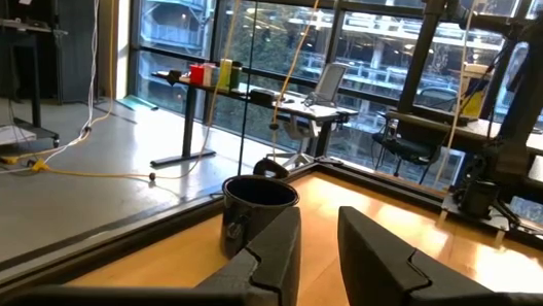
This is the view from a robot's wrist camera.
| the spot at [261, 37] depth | 3.5 m |
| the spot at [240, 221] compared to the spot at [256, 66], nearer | the spot at [240, 221] |
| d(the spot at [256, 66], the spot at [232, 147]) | 0.9 m |
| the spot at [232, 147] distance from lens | 3.5 m |
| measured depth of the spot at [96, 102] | 4.1 m |
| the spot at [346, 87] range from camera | 3.2 m |
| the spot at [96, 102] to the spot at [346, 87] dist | 3.0 m |
